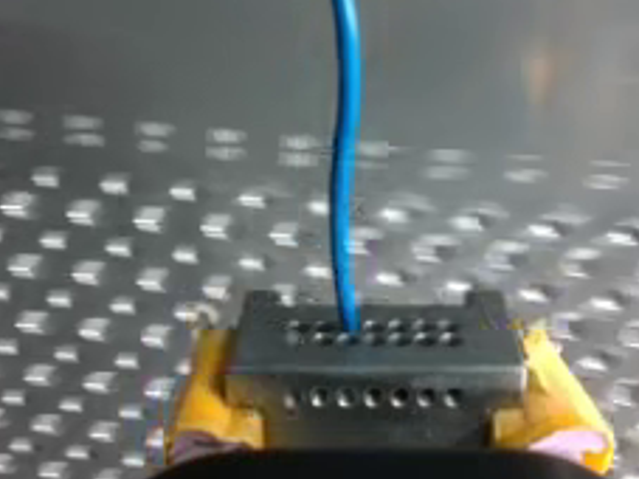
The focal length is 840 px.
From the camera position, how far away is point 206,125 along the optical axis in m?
0.23

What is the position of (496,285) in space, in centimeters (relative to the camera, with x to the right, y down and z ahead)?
(4.9, 1.3, 23.2)

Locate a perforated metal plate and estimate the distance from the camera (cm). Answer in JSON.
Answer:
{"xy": [375, 373], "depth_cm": 11.7}

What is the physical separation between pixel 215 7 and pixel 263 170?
44mm

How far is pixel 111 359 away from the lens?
269 millimetres

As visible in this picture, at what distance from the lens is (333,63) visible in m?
0.21

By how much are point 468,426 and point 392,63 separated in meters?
0.11

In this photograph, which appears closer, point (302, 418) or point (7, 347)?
point (302, 418)

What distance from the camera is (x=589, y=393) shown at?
241mm

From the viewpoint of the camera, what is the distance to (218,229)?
0.24 metres

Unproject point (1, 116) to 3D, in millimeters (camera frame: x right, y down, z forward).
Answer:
(-87, -34, 238)

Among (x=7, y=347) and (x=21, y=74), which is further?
(x=7, y=347)

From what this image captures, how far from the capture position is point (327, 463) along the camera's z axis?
0.08 meters

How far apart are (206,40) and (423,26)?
0.181 feet

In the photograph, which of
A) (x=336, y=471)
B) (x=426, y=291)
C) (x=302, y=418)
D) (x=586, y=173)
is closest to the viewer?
(x=336, y=471)

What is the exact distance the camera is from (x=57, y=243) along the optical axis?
0.834 ft

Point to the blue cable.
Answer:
[347,119]

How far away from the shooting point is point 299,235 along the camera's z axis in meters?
0.24

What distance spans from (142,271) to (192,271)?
0.051 ft
